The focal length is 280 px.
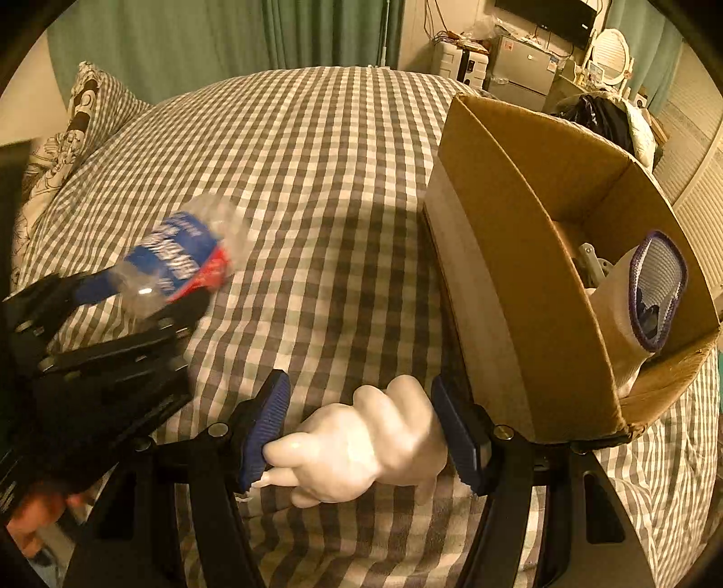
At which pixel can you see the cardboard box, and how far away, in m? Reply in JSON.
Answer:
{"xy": [533, 253], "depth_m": 0.086}

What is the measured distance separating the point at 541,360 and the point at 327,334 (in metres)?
0.12

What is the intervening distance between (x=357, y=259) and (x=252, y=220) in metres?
0.10

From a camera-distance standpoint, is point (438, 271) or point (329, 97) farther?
point (329, 97)

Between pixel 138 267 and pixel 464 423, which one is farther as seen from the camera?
pixel 138 267

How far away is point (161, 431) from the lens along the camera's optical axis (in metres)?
0.14

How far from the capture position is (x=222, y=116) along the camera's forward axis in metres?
0.29

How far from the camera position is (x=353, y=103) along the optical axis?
0.939 ft

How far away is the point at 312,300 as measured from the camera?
0.18m

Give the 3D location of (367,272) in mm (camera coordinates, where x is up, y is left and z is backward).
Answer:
(21, -4, -191)

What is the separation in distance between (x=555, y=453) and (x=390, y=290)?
14.3cm

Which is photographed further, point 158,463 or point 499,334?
point 499,334

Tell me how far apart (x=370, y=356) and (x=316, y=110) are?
11.73 inches

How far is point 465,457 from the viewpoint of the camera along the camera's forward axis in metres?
0.07

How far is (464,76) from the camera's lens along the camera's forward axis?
3.538 ft

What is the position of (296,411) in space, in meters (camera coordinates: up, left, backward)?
(-0.059, 0.036, -0.144)

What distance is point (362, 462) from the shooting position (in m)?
0.09

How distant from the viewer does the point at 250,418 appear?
7.7 centimetres
